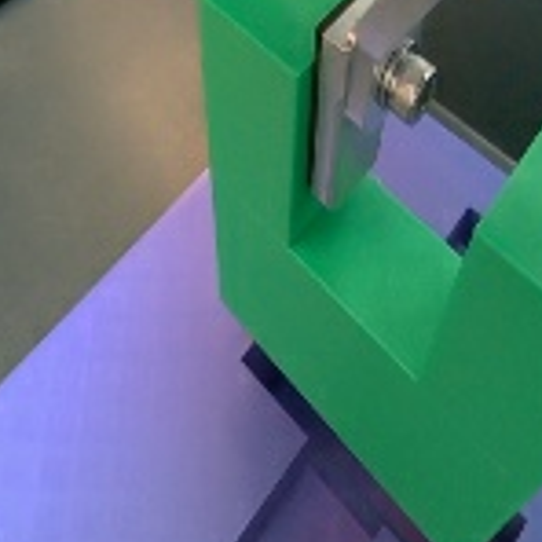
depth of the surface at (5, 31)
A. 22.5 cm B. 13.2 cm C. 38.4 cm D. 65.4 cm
C. 38.4 cm
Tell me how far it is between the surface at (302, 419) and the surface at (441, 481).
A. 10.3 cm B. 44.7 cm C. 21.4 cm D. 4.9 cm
A. 10.3 cm
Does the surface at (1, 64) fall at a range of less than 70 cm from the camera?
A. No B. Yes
B. Yes
